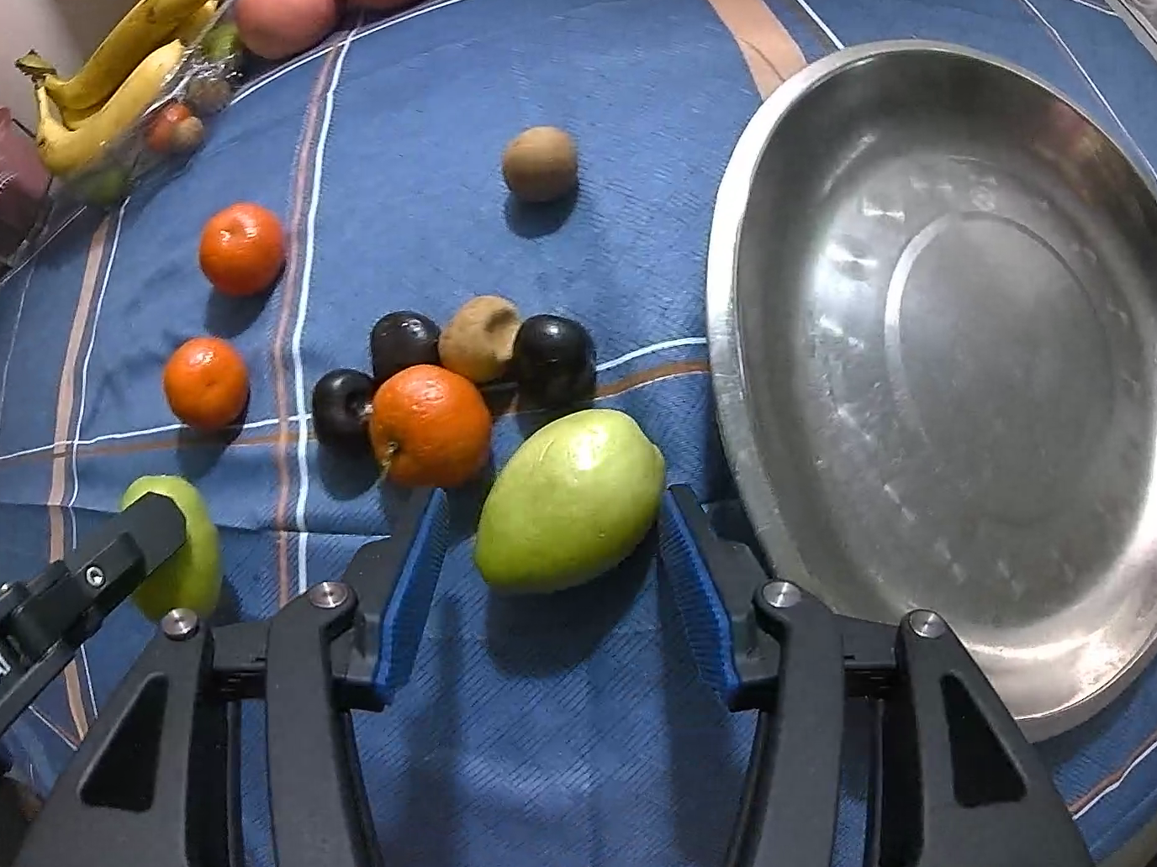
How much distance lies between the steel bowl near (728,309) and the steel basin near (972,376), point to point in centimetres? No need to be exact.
9

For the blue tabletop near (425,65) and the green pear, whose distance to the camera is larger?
blue tabletop

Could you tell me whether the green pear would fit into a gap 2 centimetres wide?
No.

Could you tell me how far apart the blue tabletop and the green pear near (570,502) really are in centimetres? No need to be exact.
21

